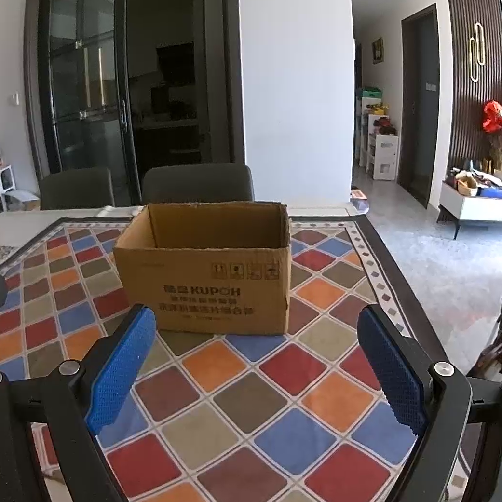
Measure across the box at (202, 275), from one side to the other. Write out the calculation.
True size: about 20.3 cm
Edges: (202, 203), (202, 332)
Size in the image = 332 - 203 = 129 px
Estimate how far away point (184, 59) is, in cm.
187.3
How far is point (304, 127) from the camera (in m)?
1.516
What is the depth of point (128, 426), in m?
0.264
